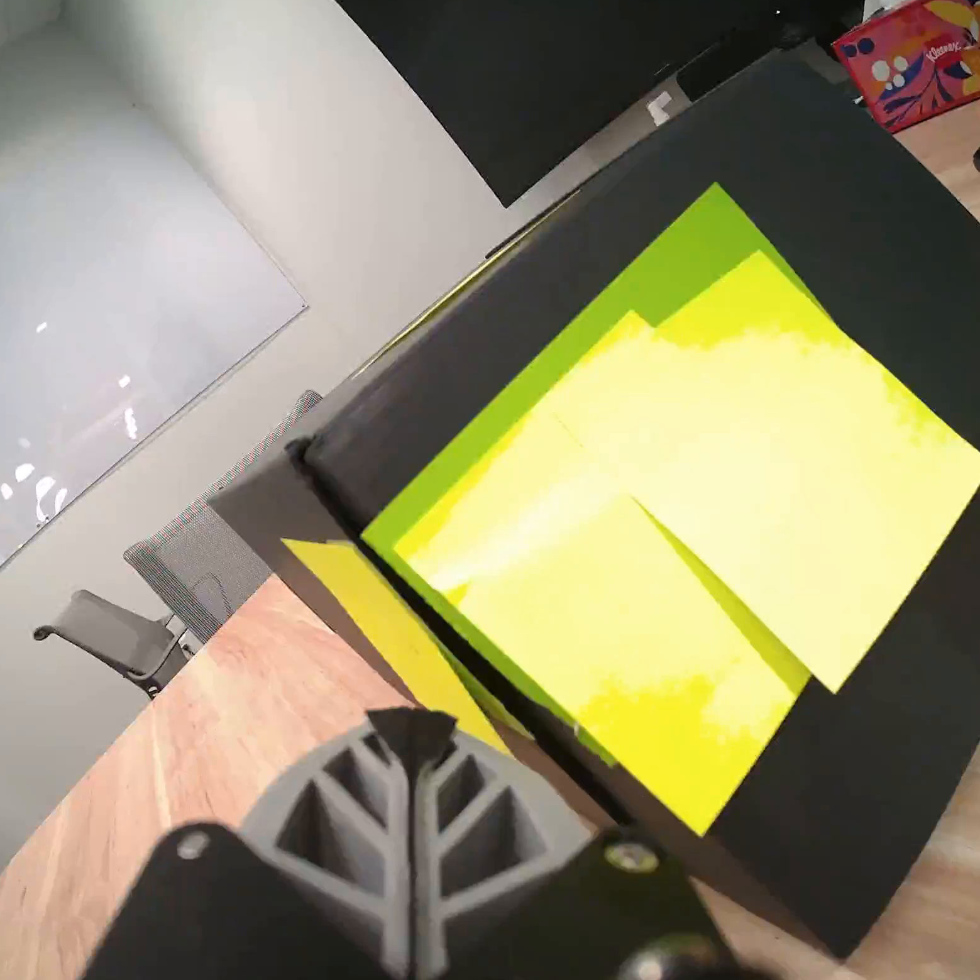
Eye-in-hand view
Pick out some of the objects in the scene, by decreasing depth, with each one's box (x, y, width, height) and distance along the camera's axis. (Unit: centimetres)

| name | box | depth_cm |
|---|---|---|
| gray office chair | [33, 590, 156, 108] | 168.9 |
| gray office chair | [124, 390, 198, 253] | 100.6 |
| yellow sticky note | [283, 539, 225, 213] | 15.4 |
| green sticky note | [363, 184, 445, 401] | 13.8 |
| yellow sticky note | [397, 410, 410, 423] | 11.2 |

